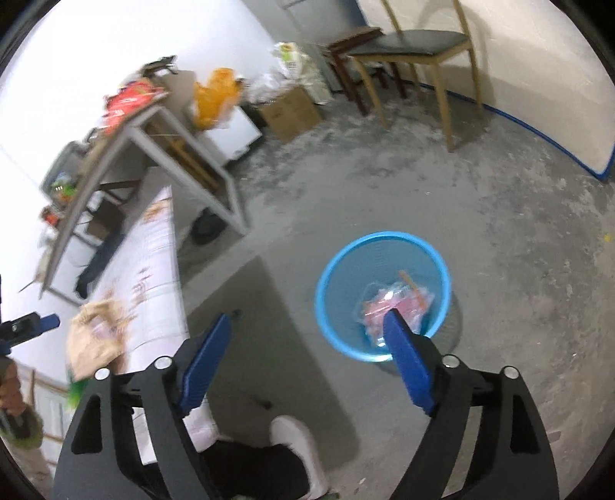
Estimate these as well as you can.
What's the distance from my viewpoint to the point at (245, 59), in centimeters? 140.6cm
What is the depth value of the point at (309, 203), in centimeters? 94.7cm
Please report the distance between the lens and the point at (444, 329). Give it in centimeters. 48.6cm
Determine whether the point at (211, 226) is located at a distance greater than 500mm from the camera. yes
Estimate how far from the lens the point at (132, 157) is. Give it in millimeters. 1321mm
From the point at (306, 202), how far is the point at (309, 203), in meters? 0.019m
